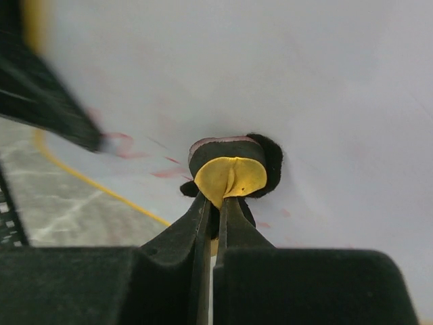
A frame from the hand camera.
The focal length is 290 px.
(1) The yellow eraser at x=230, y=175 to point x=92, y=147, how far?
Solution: 9.3 cm
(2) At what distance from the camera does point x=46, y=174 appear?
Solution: 31.7 cm
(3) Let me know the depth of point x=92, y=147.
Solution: 17.4 cm
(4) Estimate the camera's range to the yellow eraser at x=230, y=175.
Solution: 12.7 cm
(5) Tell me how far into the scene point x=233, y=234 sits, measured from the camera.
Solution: 8.8 cm
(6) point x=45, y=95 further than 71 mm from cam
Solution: yes
